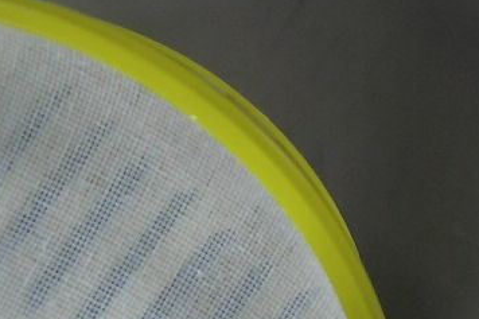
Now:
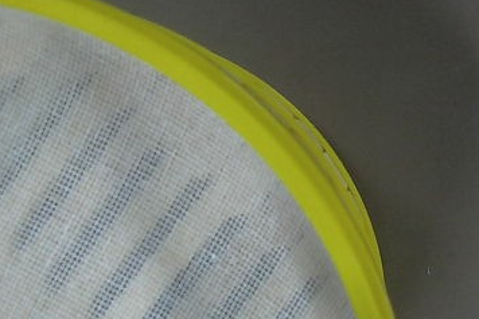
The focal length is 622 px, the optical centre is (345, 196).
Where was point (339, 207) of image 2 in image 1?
moved
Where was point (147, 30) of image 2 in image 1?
moved
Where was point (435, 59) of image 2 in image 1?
out of view
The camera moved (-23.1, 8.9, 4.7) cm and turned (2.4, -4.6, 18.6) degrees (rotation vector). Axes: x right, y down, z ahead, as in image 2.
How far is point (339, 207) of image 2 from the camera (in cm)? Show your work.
Match in image 1: it moved, so can't triangulate
Depth ≈ 13.3 cm
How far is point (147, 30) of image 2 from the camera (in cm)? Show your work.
Match in image 1: it moved, so can't triangulate
Depth ≈ 12.9 cm
